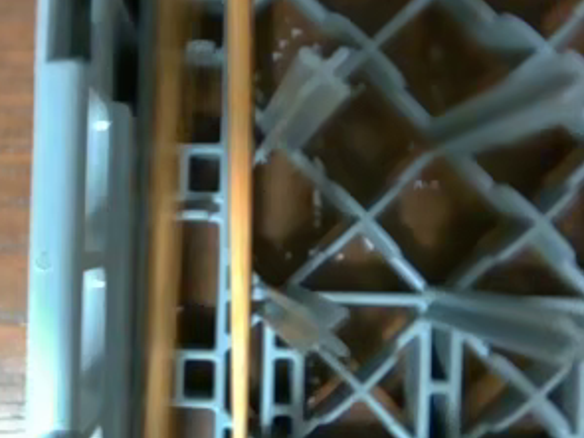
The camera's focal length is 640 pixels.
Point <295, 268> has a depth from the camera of 8.7 in.
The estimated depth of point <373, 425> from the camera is 8.6 in.
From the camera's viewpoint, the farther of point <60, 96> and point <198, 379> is point <198, 379>.
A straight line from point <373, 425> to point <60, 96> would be 6.0 in long.
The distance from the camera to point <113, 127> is 5.9 in.
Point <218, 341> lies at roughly 8.3 in from the camera.
